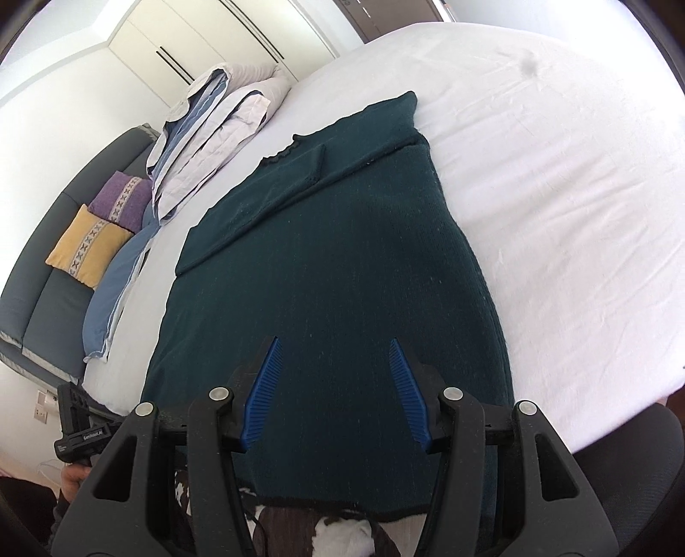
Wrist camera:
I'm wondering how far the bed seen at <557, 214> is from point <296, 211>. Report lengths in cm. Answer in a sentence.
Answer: The Euclidean distance from point <296, 211> to the bed seen at <557, 214> measures 29 centimetres.
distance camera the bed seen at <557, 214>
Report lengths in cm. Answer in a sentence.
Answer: Along the camera's viewing axis, the bed seen at <557, 214> is 15 centimetres out.
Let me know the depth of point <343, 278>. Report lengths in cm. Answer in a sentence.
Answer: The distance between the lens and point <343, 278> is 23 centimetres.
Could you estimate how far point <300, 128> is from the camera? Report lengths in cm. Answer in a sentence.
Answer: The distance between the lens and point <300, 128> is 56 centimetres.
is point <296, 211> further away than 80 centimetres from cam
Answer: no
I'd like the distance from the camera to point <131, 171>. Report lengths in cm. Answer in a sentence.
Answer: Seen from the camera, point <131, 171> lies at a depth of 133 centimetres.
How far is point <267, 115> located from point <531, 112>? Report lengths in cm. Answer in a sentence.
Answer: Point <267, 115> and point <531, 112> sit about 86 centimetres from each other.
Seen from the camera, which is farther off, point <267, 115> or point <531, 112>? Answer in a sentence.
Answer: From the camera's viewpoint, the farther of point <267, 115> and point <531, 112> is point <267, 115>.
